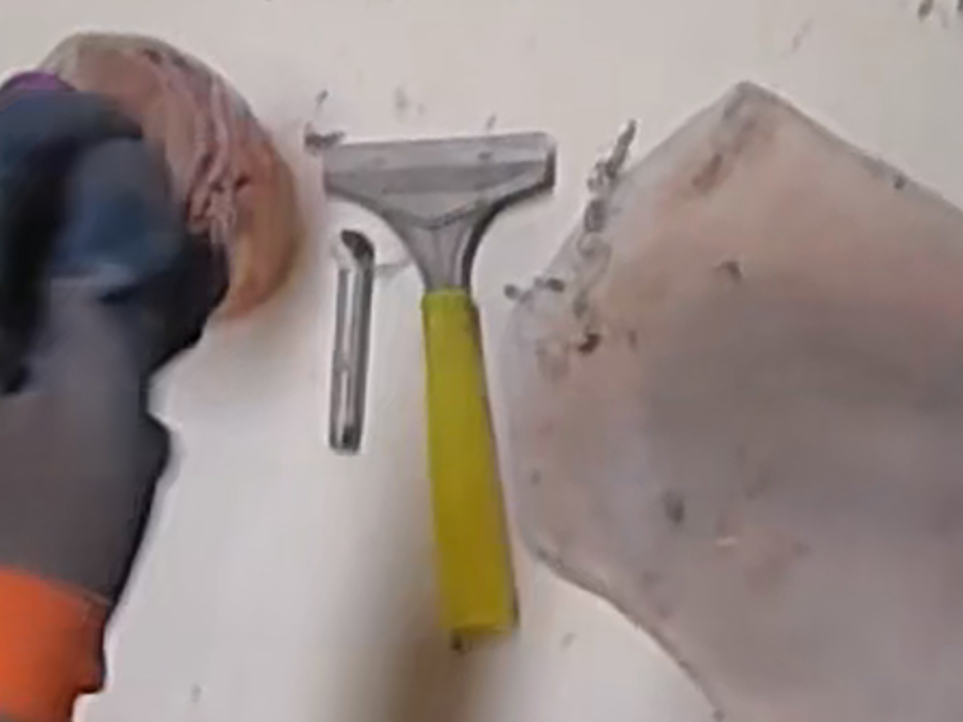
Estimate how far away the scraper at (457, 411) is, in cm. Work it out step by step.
Edge pixels: (438, 139), (467, 645)
Actual size parallel to the image plane ≈ 21.6 cm
Size in pixels = √((467 - 438)² + (645 - 139)²) = 507 px
Focal length ≈ 1630 px
Distance from the camera = focal length × actual size / size in pixels = 1630 × 21.6 / 507 = 69.4 cm
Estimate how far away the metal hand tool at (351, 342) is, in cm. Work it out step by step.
Edge pixels: (357, 230), (346, 455)
Actual size parallel to the image plane ≈ 9.7 cm
Size in pixels = √((357 - 346)² + (455 - 230)²) = 225 px
Distance from the camera = focal length × actual size / size in pixels = 1630 × 9.7 / 225 = 70.3 cm
